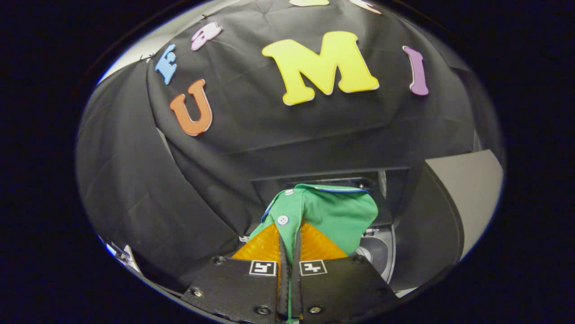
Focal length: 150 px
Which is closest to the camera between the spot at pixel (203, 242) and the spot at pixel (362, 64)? spot at pixel (362, 64)
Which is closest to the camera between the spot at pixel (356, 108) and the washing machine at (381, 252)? washing machine at (381, 252)
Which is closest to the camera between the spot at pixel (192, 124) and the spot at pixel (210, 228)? spot at pixel (192, 124)
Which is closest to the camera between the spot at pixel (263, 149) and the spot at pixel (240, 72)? spot at pixel (240, 72)
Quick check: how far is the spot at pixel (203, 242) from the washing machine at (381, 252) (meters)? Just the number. 1.16
